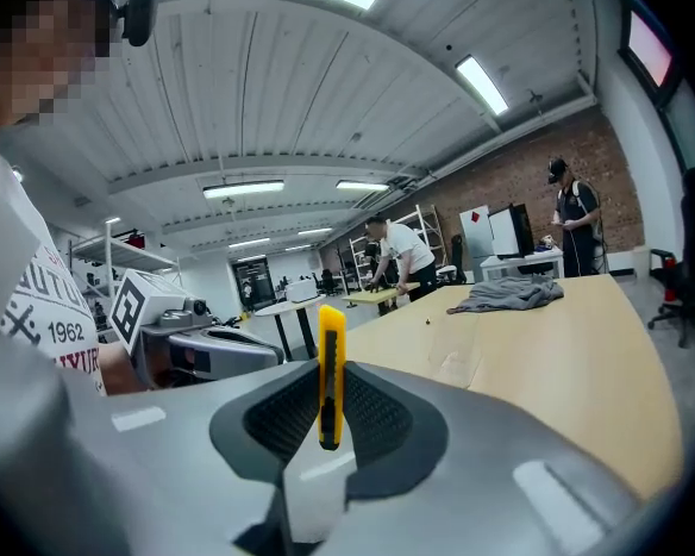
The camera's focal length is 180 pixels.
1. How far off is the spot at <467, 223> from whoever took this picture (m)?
2.93 metres
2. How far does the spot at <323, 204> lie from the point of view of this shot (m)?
4.69 metres
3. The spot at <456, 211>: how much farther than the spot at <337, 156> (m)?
0.86 metres
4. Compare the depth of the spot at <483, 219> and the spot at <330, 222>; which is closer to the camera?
the spot at <483, 219>
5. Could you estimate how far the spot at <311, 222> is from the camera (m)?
5.23 metres
